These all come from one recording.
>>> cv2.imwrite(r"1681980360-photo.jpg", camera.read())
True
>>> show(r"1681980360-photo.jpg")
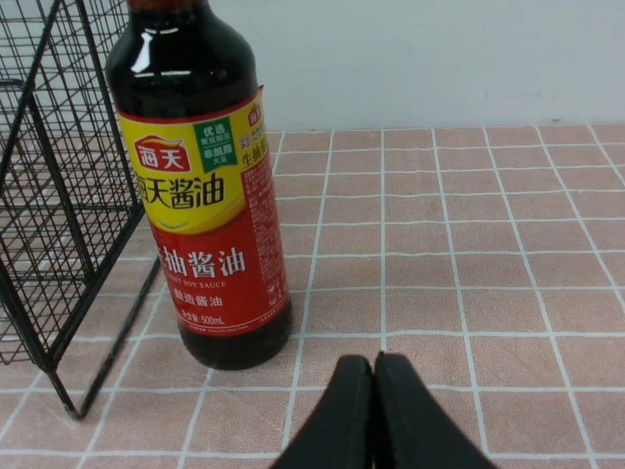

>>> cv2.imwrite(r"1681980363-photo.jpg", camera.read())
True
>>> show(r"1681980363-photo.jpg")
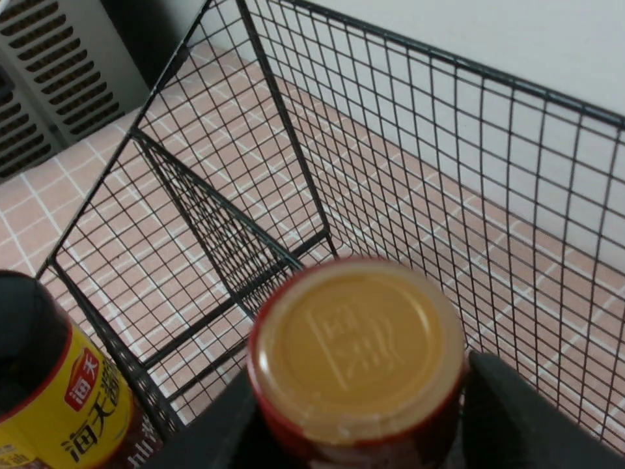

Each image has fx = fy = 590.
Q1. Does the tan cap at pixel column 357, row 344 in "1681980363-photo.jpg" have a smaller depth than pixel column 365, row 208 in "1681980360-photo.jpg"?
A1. Yes

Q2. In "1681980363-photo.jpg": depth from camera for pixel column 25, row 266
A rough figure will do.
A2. 0.63 metres

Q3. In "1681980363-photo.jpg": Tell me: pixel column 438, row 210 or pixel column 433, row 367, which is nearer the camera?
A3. Pixel column 433, row 367

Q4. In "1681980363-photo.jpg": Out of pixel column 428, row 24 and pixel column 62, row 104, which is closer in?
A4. Pixel column 428, row 24

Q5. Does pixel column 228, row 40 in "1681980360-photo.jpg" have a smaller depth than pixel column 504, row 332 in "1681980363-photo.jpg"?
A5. Yes

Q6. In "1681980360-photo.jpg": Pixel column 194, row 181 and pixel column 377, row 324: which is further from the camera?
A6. Pixel column 377, row 324

